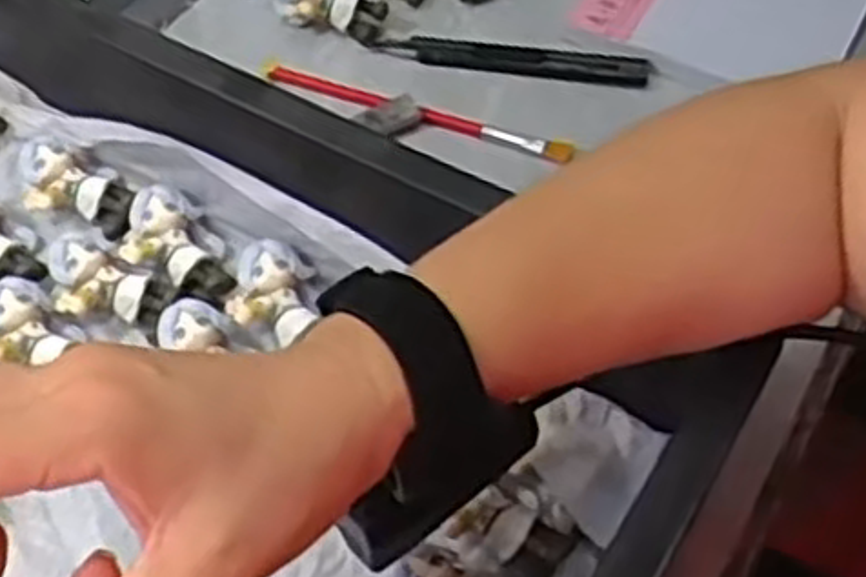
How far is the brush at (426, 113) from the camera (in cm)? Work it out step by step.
Edge pixels: (264, 73), (576, 156)
True size parallel to the image plane ~ 16.4 cm
Apparent size = sqrt((576 - 264)**2 + (156 - 73)**2) = 323 px
Focal length ~ 1160 px
Distance from the camera = focal length * true size / apparent size = 1160 * 16.4 / 323 = 58.9 cm
